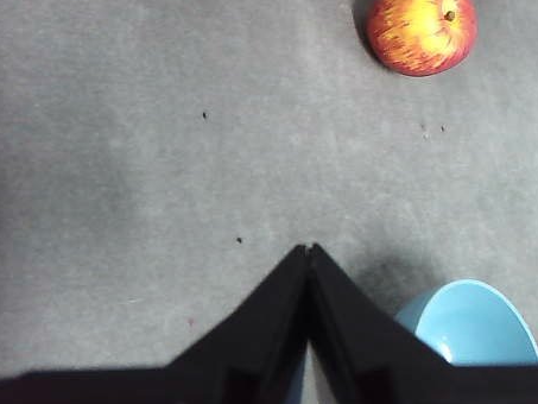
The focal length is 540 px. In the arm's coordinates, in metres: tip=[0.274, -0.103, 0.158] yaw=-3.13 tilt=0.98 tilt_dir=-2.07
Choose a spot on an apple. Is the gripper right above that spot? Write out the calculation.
Apple: at (421, 21)
Going straight down, the gripper lands at: (114, 332)
Offset right in the image ≈ 0.167 m
Offset up in the image ≈ 0.216 m
Image right, in the arm's axes = (cos(yaw), sin(yaw)) = (cos(-3.13), sin(-3.13)) = (-1.000, -0.012)
Image up, in the arm's axes = (-sin(yaw), cos(yaw)) = (0.012, -1.000)
Move = offset right × image right + offset up × image up = 0.167 × (-1.000, -0.012) + 0.216 × (0.012, -1.000) = (-0.164, -0.218) m
Goal = tip + move = (0.274, -0.103) + (-0.164, -0.218) = (0.110, -0.321) m
Distance to move = √((-0.164)² + (-0.218)²) = 0.273 m
Lined up (within 0.02 m)? 0.273 ≥ 0.02, so no
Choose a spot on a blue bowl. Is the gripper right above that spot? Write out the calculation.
Blue bowl: at (462, 319)
Going straight down, the gripper lands at: (114, 332)
Offset right in the image ≈ 0.210 m
Offset up in the image ≈ 0.022 m
Image right, in the arm's axes = (cos(yaw), sin(yaw)) = (cos(-3.13), sin(-3.13)) = (-1.000, -0.012)
Image up, in the arm's axes = (-sin(yaw), cos(yaw)) = (0.012, -1.000)
Move = offset right × image right + offset up × image up = 0.210 × (-1.000, -0.012) + 0.022 × (0.012, -1.000) = (-0.210, -0.025) m
Goal = tip + move = (0.274, -0.103) + (-0.210, -0.025) = (0.064, -0.128) m
Distance to move = √((-0.210)² + (-0.025)²) = 0.211 m
Lined up (within 0.02 m)? 0.211 ≥ 0.02, so no
